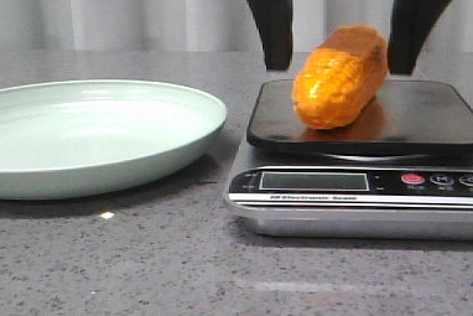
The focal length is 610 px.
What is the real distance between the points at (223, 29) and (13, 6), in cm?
26.6
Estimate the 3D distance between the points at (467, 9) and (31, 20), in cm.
57.6
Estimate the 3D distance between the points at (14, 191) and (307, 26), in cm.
51.9
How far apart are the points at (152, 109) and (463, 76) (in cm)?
51.8
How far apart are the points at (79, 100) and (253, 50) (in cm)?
40.1
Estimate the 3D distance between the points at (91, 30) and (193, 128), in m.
0.40
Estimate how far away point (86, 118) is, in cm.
47.1
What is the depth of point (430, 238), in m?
0.29
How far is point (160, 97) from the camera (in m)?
0.47
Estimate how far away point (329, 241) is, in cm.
29.2
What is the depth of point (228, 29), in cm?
79.5
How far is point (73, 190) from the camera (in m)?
0.31
